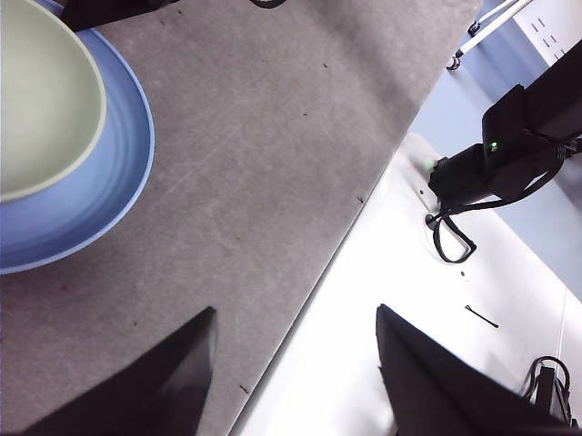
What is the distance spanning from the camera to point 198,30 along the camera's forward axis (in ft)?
1.249

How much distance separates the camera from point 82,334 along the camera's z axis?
25.8 cm

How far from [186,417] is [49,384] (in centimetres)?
19.3

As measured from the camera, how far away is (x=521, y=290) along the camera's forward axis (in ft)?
1.781

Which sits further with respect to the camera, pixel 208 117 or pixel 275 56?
pixel 275 56

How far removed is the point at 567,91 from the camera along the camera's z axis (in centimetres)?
34.0

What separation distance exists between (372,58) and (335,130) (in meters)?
0.143

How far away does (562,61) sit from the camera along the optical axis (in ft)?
1.140

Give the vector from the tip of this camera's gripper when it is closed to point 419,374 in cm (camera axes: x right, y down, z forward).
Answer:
(2.4, 0.3, -3.7)

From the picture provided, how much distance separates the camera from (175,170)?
32.6cm

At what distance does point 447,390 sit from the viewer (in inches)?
3.01

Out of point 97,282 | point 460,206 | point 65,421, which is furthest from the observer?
point 460,206

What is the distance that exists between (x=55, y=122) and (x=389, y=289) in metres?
0.317

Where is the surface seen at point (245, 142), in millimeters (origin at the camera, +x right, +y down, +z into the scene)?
(-48, -69, 372)

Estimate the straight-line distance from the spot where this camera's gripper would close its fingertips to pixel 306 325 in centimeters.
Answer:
23.4

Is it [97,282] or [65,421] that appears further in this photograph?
[97,282]

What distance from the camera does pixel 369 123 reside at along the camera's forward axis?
0.478 metres

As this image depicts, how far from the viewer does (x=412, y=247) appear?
0.452 m

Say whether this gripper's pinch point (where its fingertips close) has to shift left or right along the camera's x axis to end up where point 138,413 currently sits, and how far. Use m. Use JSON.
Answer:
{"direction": "left", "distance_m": 0.029}

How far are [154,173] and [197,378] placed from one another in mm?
242

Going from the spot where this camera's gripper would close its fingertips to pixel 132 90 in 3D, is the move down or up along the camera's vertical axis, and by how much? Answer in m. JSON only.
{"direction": "up", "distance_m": 0.119}

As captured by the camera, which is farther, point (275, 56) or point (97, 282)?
point (275, 56)

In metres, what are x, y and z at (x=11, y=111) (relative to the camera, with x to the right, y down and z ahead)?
(-0.174, -0.065, 0.251)

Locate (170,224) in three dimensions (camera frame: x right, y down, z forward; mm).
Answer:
(-96, 5, 311)

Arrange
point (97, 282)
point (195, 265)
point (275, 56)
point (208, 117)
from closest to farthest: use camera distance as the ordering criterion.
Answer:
point (97, 282) → point (195, 265) → point (208, 117) → point (275, 56)

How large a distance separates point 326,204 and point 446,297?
0.581 feet

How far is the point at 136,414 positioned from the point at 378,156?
1.398 feet
